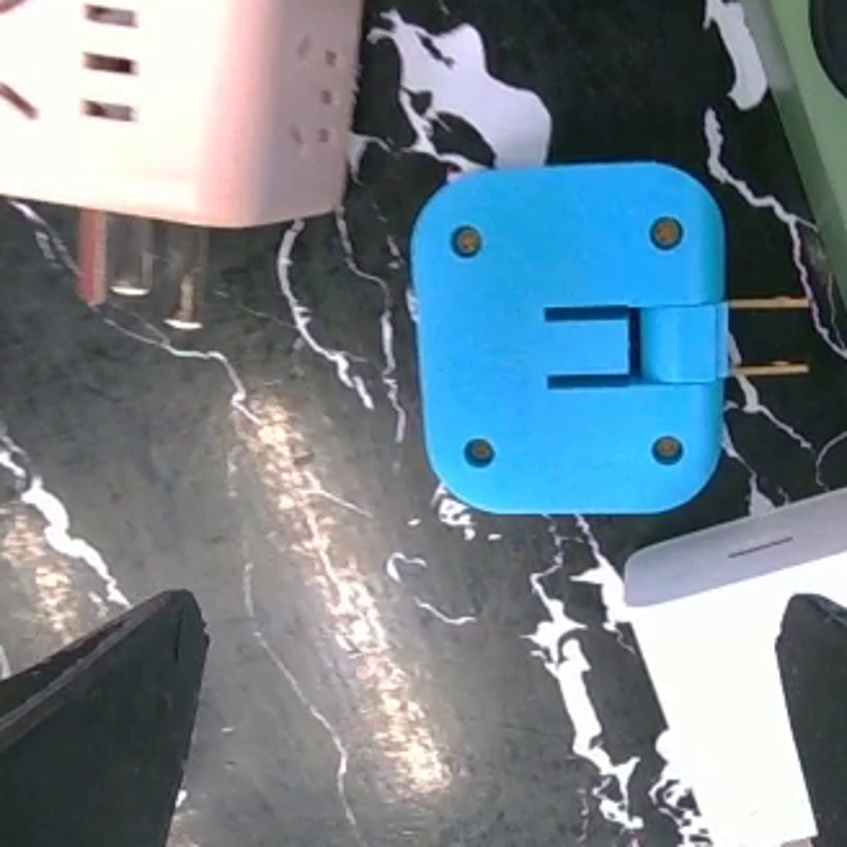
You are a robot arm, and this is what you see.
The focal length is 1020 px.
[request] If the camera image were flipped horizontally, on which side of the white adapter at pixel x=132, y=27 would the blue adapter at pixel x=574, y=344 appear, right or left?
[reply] left
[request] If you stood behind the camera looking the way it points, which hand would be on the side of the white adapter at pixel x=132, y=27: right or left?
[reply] left
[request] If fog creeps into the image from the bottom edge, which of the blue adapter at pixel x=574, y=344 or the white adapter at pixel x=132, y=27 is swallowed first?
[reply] the blue adapter
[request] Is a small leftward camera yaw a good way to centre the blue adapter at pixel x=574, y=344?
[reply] no
